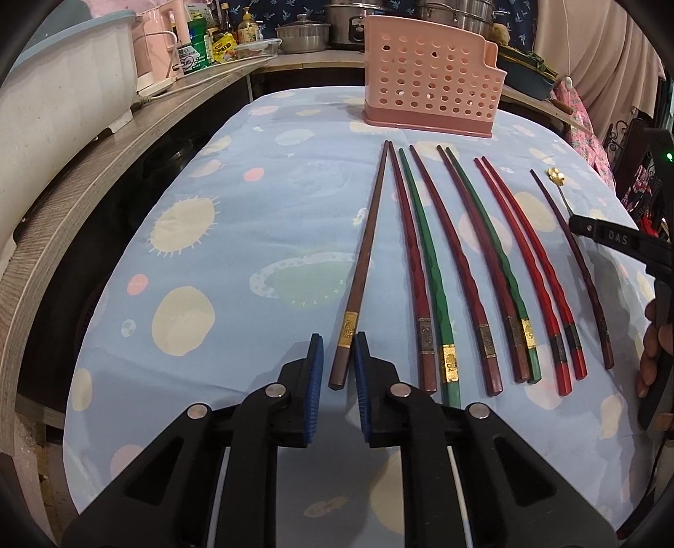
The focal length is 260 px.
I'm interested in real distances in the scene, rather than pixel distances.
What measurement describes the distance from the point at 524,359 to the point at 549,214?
0.170 m

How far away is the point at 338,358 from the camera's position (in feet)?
0.404

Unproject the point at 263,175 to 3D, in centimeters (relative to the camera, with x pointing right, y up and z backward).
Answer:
(-6.8, 8.9, -21.8)

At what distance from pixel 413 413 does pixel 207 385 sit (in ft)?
0.345

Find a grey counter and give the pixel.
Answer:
(84,185)

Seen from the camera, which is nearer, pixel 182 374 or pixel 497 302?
pixel 182 374

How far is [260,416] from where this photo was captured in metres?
0.060

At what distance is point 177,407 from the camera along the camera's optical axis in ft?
0.345

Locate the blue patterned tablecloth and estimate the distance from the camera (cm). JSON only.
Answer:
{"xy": [236, 177], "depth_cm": 21.9}

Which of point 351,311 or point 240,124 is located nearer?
point 351,311

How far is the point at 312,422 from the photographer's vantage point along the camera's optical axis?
6.7 cm

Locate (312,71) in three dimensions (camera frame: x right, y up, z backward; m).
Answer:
(-0.065, 0.520, -0.520)

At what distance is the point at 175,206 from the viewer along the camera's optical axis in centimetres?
20.0

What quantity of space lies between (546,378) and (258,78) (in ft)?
2.732

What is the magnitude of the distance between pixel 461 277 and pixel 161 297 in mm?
197

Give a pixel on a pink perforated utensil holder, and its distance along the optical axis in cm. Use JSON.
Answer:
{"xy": [429, 84], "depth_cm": 23.9}

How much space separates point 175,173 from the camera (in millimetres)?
415

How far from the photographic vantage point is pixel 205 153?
0.259 meters

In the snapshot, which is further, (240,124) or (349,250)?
(240,124)

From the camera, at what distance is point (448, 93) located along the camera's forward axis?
24.1 cm
